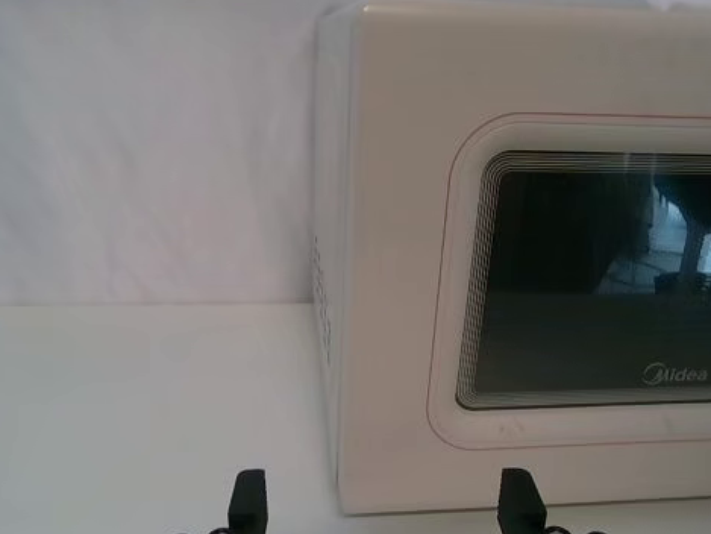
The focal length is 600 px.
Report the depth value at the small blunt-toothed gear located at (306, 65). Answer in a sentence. I can't see the small blunt-toothed gear here.
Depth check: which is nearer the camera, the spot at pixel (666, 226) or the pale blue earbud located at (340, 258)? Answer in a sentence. I can't tell, because I don't see any pale blue earbud.
